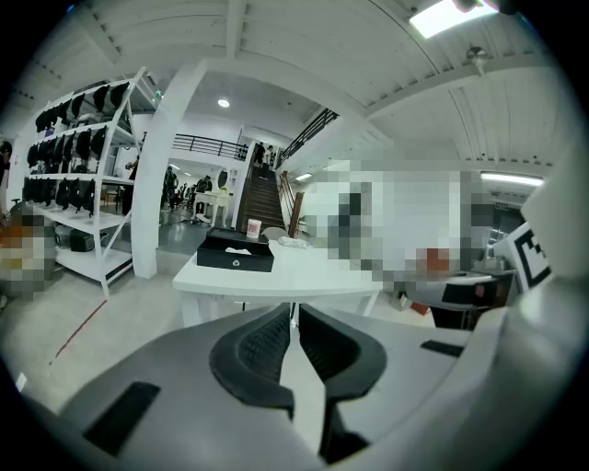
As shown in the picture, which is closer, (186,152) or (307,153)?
(307,153)

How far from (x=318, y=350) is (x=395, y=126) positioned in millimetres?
3131

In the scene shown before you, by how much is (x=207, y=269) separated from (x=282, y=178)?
5513 mm

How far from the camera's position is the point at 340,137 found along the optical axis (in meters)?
2.543

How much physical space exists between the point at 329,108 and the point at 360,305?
97.55 inches

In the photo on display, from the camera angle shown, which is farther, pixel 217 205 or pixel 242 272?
pixel 217 205

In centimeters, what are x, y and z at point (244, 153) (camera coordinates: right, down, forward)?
(-268.2, -446.2, 665.6)

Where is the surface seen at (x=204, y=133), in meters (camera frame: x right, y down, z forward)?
(-4.479, -5.120, 5.355)

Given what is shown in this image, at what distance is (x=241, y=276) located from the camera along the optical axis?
38.5cm

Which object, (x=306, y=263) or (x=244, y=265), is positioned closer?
(x=244, y=265)

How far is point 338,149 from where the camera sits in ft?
9.989

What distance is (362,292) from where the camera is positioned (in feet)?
1.682

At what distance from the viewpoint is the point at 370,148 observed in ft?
8.740

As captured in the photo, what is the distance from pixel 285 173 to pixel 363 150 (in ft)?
10.369

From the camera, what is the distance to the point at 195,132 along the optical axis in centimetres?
512.0

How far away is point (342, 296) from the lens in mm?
477

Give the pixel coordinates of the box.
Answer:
[236,252]

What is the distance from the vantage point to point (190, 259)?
38.7cm
